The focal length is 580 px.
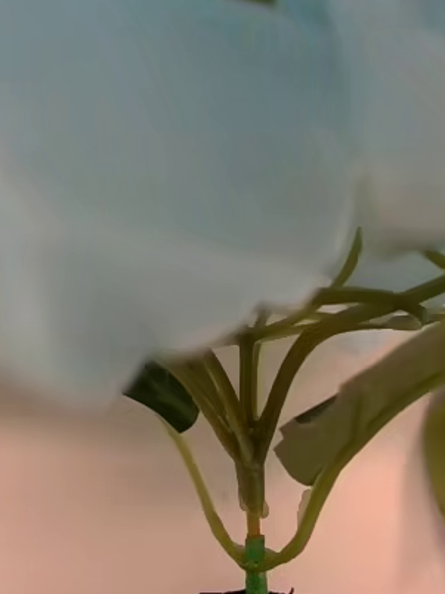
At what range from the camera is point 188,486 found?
0.154 metres

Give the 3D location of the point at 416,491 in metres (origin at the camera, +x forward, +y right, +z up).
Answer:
(0.177, 0.061, -0.061)

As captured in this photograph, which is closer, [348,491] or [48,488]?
[48,488]

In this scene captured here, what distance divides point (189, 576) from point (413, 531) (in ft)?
0.239

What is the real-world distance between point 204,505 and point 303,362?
4.7 cm

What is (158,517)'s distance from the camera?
151 mm

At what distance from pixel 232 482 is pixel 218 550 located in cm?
1.9

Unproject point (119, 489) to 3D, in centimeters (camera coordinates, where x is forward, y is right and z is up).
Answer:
(14.8, -2.6, -4.9)

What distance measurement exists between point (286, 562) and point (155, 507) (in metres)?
0.043

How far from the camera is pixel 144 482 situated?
150 mm

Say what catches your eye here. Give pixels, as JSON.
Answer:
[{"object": "green-taped stem", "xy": [253, 557]}]

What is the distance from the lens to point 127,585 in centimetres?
14.9

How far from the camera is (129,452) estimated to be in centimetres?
14.9

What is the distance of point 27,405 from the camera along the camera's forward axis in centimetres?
14.0

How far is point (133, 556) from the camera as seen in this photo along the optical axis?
14.9 centimetres

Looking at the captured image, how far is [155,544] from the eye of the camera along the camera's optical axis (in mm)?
151
